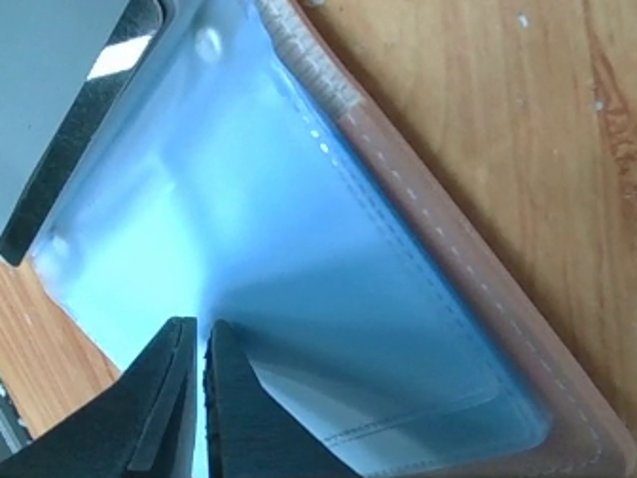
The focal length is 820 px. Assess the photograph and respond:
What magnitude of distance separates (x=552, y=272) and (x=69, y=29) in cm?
7.5

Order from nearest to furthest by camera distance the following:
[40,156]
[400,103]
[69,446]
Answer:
[69,446], [400,103], [40,156]

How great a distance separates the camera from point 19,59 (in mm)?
126

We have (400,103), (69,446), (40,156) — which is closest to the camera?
(69,446)

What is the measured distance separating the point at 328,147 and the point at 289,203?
0.047 feet

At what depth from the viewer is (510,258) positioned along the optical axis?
0.11 metres

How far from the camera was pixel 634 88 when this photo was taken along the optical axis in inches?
3.49

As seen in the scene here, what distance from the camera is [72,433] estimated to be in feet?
0.29

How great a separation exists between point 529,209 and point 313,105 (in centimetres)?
3.0

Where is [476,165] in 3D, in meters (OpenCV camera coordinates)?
(0.019, -0.009, 0.105)

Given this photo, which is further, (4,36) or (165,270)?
(165,270)

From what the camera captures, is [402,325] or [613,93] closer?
[613,93]

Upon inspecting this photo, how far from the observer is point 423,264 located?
0.363 feet

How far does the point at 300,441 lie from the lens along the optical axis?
0.09 meters

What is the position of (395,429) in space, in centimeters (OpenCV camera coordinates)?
(1.2, 3.0, 13.1)

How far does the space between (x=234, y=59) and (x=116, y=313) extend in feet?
0.24

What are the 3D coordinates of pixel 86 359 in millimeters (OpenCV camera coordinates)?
(-59, 30, 201)

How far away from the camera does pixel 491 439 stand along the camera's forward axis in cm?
12.0

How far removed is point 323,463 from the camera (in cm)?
8.4

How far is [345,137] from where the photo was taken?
11.0cm

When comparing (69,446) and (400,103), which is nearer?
(69,446)

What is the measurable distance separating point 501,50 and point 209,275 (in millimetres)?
67
